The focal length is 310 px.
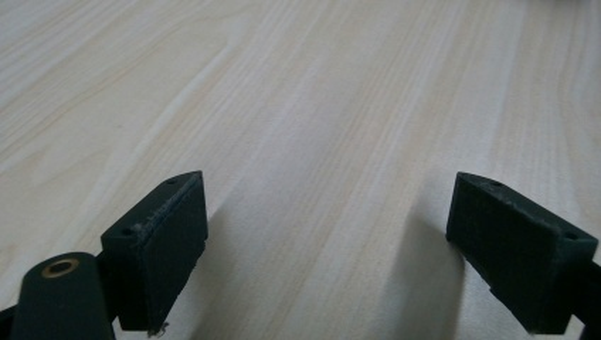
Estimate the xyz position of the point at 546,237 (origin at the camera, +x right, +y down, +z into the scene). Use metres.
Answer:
(0.049, 0.014, 0.061)

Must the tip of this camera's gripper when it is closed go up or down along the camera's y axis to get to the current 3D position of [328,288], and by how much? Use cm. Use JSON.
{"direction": "down", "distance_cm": 3.0}

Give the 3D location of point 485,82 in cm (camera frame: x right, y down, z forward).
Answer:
(8.2, -3.8, 13.3)

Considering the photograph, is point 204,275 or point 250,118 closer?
point 204,275

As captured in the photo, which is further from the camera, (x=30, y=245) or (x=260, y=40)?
(x=260, y=40)

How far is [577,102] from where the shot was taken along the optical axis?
0.13m

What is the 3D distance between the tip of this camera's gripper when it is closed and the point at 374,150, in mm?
23

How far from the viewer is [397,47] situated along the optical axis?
0.472ft

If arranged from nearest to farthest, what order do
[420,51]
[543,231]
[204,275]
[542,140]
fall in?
[543,231] → [204,275] → [542,140] → [420,51]

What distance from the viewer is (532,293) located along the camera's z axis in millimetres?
64

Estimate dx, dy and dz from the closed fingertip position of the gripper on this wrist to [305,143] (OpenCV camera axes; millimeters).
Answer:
(-8, -16, 6)

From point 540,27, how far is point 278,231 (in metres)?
0.16

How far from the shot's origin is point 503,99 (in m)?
0.13

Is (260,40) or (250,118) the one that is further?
(260,40)

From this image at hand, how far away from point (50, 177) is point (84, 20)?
0.09 m

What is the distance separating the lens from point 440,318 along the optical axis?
9.0cm

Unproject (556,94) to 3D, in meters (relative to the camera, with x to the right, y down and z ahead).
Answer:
(0.111, -0.032, 0.131)

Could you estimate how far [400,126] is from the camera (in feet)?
0.40

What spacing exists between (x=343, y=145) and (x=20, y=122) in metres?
0.13

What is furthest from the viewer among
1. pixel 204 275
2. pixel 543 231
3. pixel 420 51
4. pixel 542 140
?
pixel 420 51

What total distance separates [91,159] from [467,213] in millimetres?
128

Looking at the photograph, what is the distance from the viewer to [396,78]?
0.441 ft

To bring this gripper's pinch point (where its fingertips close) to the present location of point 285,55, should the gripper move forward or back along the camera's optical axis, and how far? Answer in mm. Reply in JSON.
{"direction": "forward", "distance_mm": 28}

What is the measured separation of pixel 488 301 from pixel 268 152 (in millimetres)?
86

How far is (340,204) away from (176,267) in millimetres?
56

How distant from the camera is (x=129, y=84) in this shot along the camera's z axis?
13.2cm

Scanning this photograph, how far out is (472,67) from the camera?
5.44 inches
